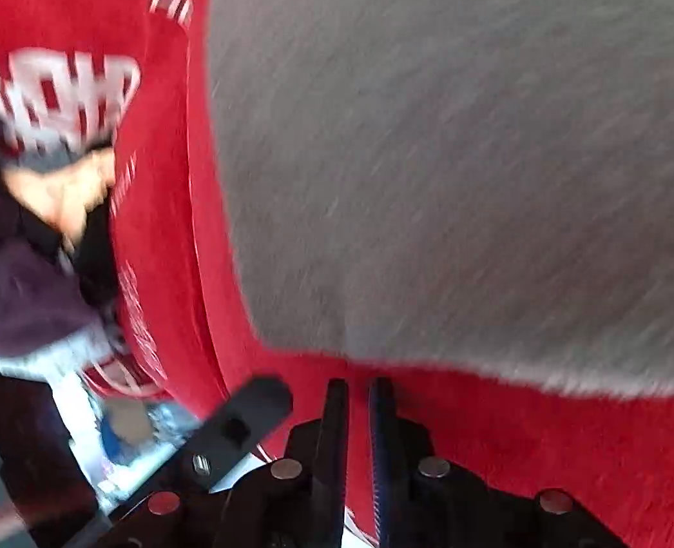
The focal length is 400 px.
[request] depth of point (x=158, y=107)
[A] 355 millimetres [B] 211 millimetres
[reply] A
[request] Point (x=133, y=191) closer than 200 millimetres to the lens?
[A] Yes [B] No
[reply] B
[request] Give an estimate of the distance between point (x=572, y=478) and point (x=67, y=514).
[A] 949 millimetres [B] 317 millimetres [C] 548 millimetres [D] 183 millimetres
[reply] D
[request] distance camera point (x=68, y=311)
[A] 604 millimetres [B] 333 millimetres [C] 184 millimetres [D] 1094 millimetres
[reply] A
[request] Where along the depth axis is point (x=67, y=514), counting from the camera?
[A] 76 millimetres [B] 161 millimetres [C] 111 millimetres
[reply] C
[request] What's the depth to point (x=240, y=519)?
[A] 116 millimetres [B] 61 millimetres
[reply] B
